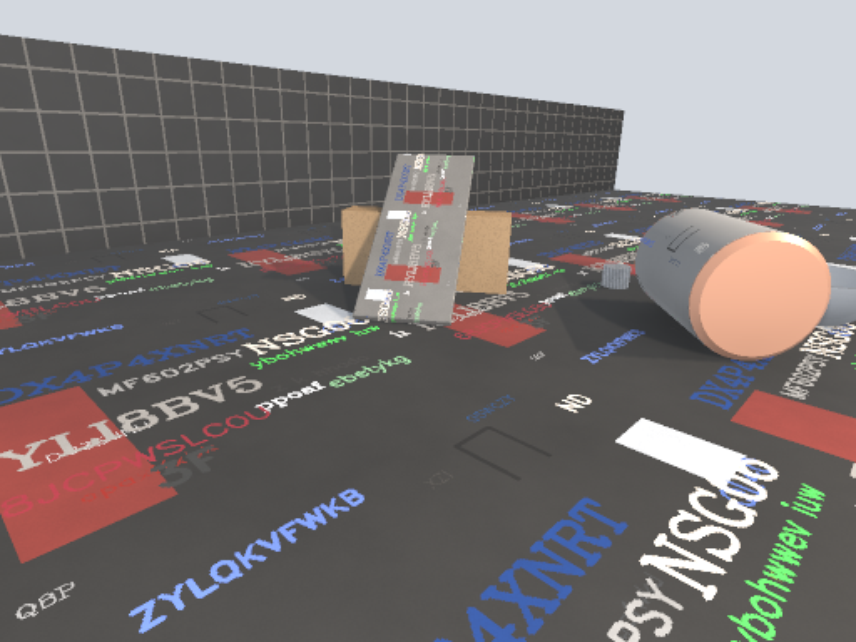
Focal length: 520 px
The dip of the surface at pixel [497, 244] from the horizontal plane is 90°.
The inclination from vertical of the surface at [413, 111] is 0°.
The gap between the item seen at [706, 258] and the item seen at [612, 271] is 4.3cm.
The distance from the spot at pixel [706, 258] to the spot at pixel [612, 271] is 15.4cm.
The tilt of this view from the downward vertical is 71°.
